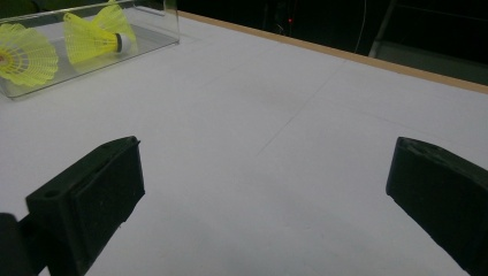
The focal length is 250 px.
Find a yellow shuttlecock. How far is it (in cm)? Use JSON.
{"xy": [28, 52], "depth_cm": 25.7}
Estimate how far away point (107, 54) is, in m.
0.327
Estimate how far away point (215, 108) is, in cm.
27.2
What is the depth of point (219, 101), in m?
0.283
